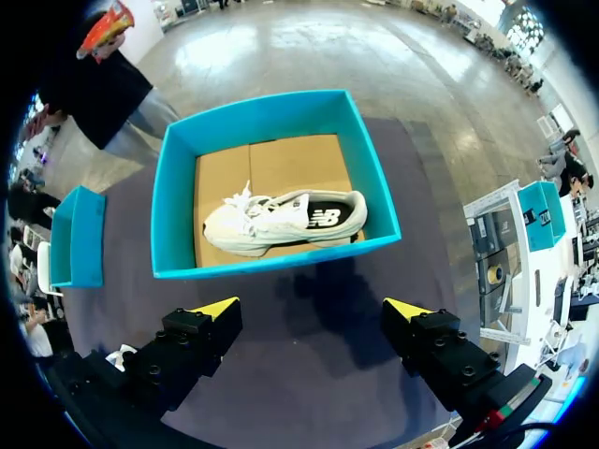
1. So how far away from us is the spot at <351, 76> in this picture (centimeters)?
Close to 155.9cm.
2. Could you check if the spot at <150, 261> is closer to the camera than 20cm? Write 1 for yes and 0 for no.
0
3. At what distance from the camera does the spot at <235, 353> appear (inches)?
The depth is 12.9in.
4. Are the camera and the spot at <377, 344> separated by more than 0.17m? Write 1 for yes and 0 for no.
1
